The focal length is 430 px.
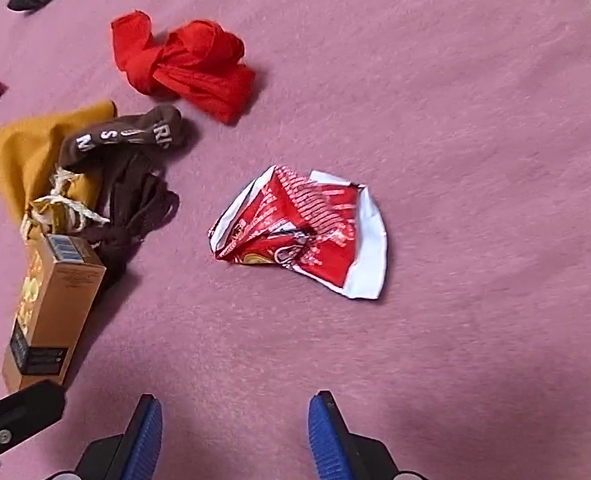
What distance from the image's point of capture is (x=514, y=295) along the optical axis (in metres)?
0.194

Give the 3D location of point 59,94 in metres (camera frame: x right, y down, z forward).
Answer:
(-0.221, -0.151, 0.353)

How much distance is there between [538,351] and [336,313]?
109 mm

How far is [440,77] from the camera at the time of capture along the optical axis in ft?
0.781

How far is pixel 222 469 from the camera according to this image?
8.21 inches

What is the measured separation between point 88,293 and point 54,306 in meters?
0.023

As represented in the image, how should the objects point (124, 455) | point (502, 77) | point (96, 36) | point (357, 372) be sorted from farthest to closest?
point (96, 36)
point (502, 77)
point (357, 372)
point (124, 455)

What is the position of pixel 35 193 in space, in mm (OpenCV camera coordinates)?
(-184, -39, 264)

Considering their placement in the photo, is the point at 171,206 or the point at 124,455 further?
the point at 171,206

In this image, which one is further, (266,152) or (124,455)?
(266,152)

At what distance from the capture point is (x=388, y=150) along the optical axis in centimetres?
23.5

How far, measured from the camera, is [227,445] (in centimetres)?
21.3

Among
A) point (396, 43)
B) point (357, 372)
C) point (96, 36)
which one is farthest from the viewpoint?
point (96, 36)

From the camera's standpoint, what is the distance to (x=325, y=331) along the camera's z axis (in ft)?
0.712

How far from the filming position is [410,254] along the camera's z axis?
0.216m

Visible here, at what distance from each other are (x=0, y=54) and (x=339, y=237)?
1.787 ft

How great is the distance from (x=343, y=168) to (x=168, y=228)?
0.383 ft

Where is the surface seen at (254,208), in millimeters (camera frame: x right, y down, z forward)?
(-21, -16, 224)

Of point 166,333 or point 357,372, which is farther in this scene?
point 166,333

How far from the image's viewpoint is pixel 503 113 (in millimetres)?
221

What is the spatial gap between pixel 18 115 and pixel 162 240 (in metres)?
0.271

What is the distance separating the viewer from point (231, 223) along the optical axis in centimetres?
22.9

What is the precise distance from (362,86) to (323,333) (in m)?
0.151
